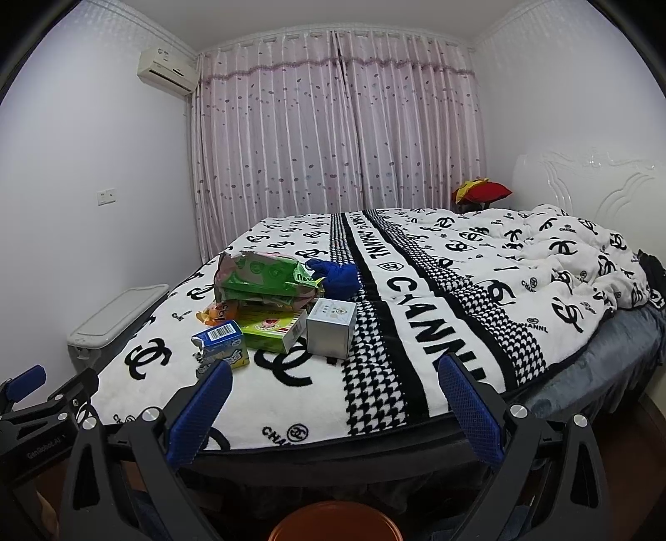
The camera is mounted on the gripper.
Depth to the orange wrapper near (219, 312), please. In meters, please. 0.398 m
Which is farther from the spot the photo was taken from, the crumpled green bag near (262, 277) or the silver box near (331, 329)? The crumpled green bag
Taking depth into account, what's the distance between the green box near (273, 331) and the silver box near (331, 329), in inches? 3.7 in
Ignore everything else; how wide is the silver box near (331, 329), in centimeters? 6.5 cm
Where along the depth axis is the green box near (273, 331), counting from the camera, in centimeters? 37.4 cm
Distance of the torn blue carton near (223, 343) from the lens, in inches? 12.6 in
